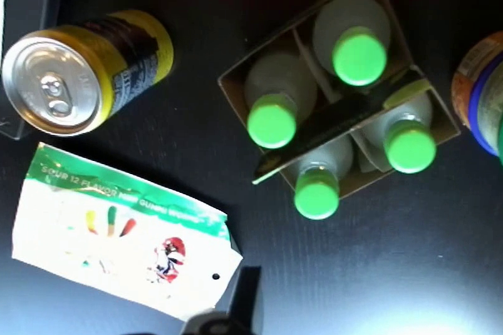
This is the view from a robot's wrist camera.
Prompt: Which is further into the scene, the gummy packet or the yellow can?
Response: gummy packet

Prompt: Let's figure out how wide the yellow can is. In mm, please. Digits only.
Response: 59

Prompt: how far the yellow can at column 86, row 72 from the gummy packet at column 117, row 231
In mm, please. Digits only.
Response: 223

